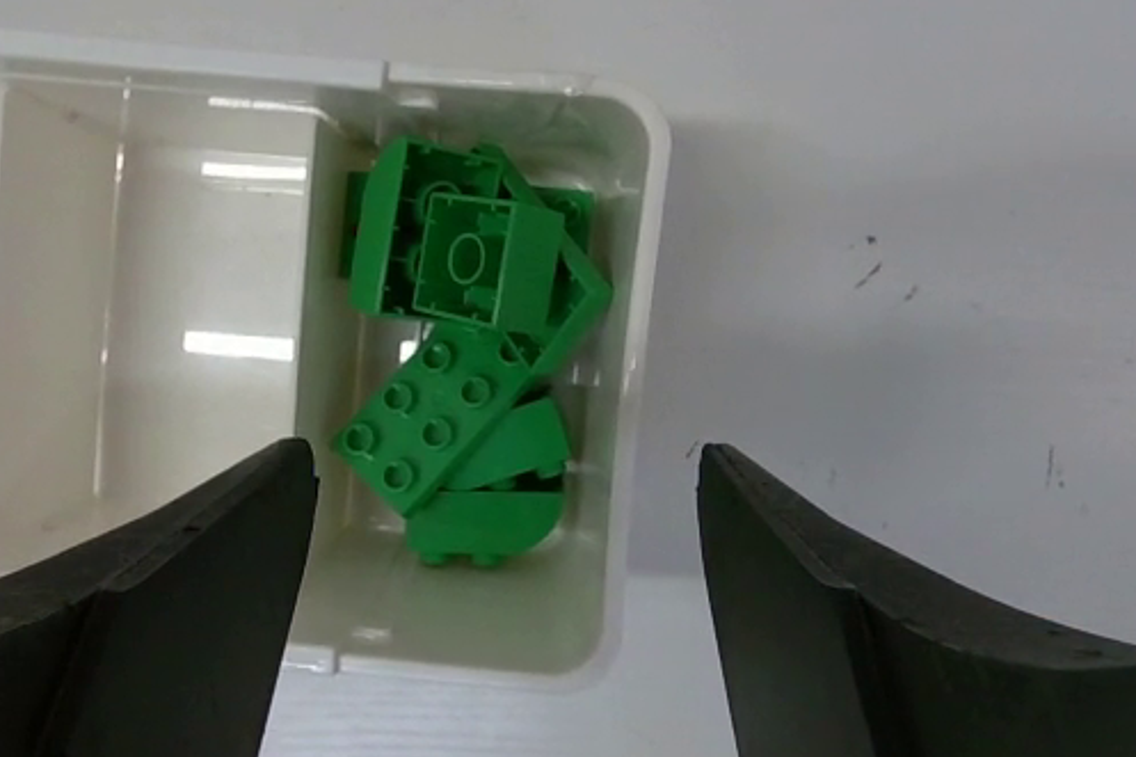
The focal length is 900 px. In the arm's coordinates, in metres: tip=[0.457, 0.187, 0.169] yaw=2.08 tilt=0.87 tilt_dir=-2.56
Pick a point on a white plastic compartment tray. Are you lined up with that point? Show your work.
White plastic compartment tray: at (67, 296)
Spot straight below the gripper: (551, 411)
Error right in the picture ≈ -0.150 m
Error up in the picture ≈ 0.033 m
Picture right, in the arm's axes = (cos(yaw), sin(yaw)) = (cos(2.08), sin(2.08)) = (-0.487, 0.873)
Picture up, in the arm's axes = (-sin(yaw), cos(yaw)) = (-0.873, -0.487)
Move = error right × picture right + error up × picture up = -0.150 × (-0.487, 0.873) + 0.033 × (-0.873, -0.487) = (0.044, -0.147) m
Goal = tip + move = (0.457, 0.187) + (0.044, -0.147) = (0.501, 0.040) m
Distance to move = √(0.044² + (-0.147)²) = 0.153 m
Lined up (within 0.02 m)? 0.153 ≥ 0.02, so no
